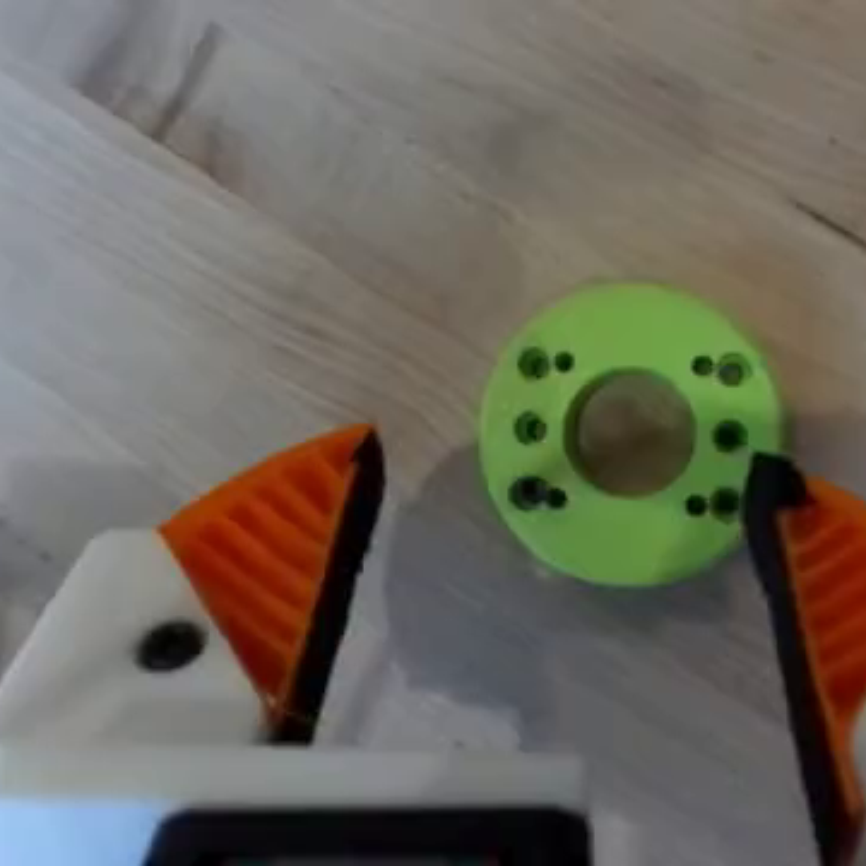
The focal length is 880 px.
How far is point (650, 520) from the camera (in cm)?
24.9
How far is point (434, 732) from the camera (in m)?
0.274
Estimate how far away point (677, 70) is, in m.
0.279
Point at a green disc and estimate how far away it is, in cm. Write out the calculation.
Location: (614, 540)
Opposite edges: (566, 570), (685, 297)
Size in pixels = √((685 - 566)² + (570 - 297)²) = 298 px
Real size ≈ 8.6 cm
Depth = focal length · real size / size in pixels = 880 · 8.6 / 298 = 25.4 cm
